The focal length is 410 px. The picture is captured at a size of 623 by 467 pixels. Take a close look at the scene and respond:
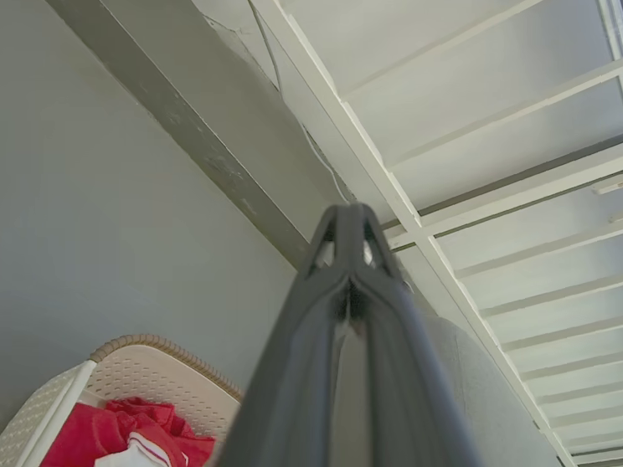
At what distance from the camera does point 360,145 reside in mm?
811

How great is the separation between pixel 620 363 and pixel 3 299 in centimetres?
154.9

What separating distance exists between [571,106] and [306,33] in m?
0.60

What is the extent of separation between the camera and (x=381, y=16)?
2.804 feet

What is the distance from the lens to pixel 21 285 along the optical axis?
0.46 m

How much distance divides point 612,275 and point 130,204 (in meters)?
1.13

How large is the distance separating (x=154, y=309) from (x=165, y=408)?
0.15 metres

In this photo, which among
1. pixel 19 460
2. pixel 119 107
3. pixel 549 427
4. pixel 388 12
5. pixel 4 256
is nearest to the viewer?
pixel 19 460

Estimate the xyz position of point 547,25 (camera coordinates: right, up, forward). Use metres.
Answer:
(0.496, 0.438, 0.791)

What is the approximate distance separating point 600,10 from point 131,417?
961mm

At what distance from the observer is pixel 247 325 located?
735 millimetres

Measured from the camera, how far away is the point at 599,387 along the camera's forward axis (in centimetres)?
130.4

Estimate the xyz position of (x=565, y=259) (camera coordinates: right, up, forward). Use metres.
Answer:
(0.658, -0.069, 1.032)

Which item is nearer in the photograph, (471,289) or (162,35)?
(162,35)

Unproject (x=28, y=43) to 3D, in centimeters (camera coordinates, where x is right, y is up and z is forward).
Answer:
(-39.0, 26.1, 54.3)

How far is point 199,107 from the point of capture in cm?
69.2

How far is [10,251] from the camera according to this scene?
18.17 inches

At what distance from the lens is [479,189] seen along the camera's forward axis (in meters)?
0.98

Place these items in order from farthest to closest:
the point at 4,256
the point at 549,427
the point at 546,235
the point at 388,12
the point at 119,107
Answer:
the point at 549,427, the point at 546,235, the point at 388,12, the point at 119,107, the point at 4,256

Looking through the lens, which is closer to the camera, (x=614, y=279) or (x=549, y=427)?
(x=614, y=279)

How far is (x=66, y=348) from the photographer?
1.582 feet

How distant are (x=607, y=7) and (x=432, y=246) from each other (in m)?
0.59

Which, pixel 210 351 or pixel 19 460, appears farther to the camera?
pixel 210 351
